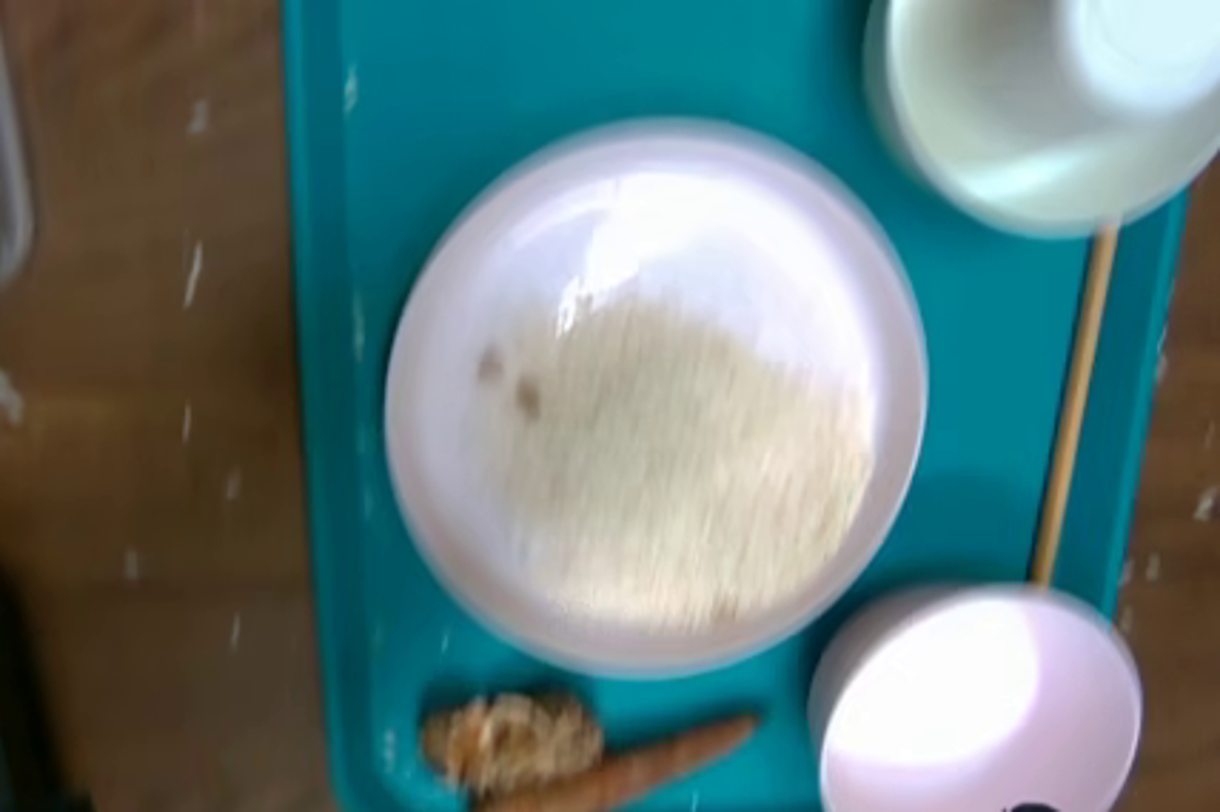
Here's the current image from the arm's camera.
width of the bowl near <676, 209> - 18.6 cm
